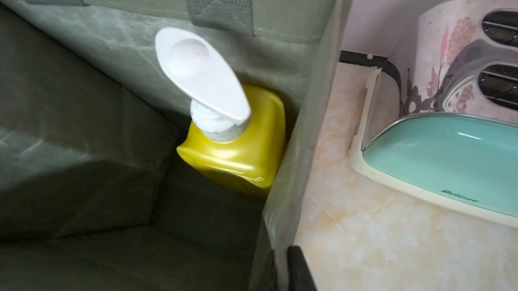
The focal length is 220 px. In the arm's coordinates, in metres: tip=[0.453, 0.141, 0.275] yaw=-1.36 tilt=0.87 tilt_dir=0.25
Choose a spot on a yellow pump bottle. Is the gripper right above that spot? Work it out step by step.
Yellow pump bottle: pixel (236, 151)
Where the gripper would land: (285, 261)
Gap right in the image ≈ -0.038 m
Gap up in the image ≈ 0.062 m
Image right, in the arm's axes = (cos(yaw), sin(yaw)) = (cos(-1.36), sin(-1.36)) = (0.209, -0.978)
Image up, in the arm's axes = (-sin(yaw), cos(yaw)) = (0.978, 0.209)
Move = gap right · image right + gap up · image up = -0.038 · (0.209, -0.978) + 0.062 · (0.978, 0.209) = (0.053, 0.050) m
New position = tip + move = (0.453, 0.141) + (0.053, 0.050) = (0.506, 0.191) m
Distance to move = √(0.053² + 0.050²) = 0.073 m
Lined up (within 0.02 m)? 0.073 ≥ 0.02, so no
